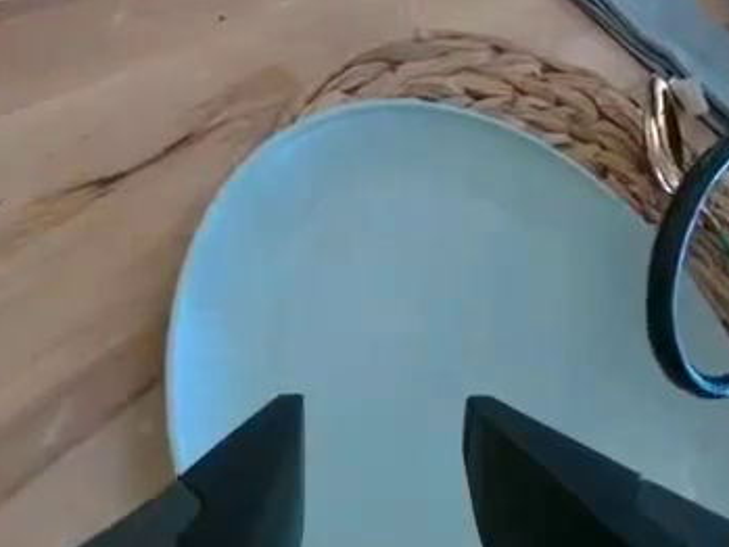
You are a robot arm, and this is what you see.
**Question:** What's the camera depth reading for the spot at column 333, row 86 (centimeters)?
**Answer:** It's about 30.1 cm away.

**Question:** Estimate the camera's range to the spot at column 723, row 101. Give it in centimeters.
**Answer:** I'd say 49.9 cm.

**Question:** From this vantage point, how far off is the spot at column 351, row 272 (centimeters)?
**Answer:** 25.4 cm from the camera.

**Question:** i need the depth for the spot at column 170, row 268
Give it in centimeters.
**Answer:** The depth is 23.0 cm.

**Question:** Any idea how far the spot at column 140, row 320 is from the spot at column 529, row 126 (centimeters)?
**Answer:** Just about 22.6 cm.

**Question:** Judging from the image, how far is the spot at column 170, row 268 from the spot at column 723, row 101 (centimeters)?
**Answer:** That's roughly 43.6 cm.

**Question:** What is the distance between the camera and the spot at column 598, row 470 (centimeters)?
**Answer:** Roughly 7.7 cm from the viewpoint.

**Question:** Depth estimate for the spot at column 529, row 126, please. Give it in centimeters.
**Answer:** 35.2 cm or so.

